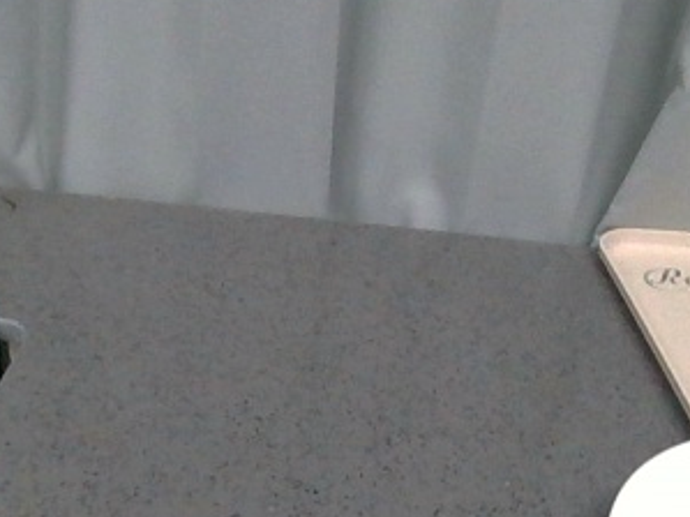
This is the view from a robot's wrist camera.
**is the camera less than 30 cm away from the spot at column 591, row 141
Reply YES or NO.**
NO

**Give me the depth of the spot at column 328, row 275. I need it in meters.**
0.645 m

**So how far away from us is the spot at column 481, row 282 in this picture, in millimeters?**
658 mm

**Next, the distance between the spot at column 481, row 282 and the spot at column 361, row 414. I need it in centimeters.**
18.8 cm

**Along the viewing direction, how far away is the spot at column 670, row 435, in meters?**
0.520 m

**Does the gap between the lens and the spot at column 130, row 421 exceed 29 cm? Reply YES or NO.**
YES

